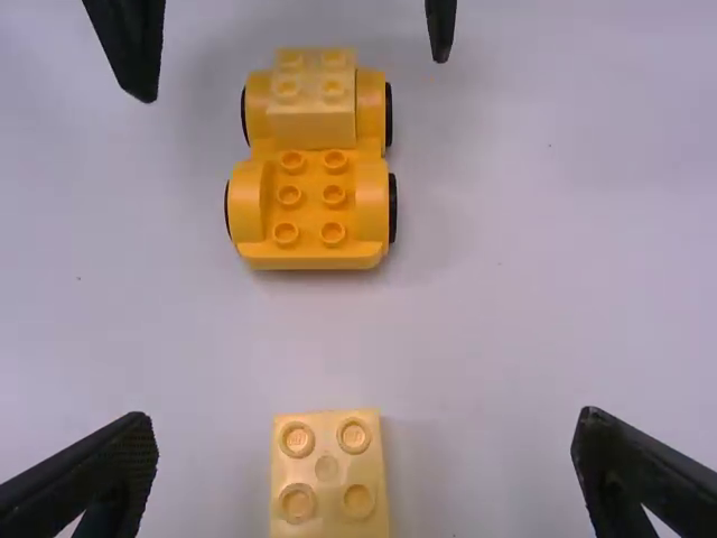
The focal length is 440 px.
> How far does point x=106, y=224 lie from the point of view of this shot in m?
0.184 m
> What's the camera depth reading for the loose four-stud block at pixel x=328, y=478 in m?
0.120 m
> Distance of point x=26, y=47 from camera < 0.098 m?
No
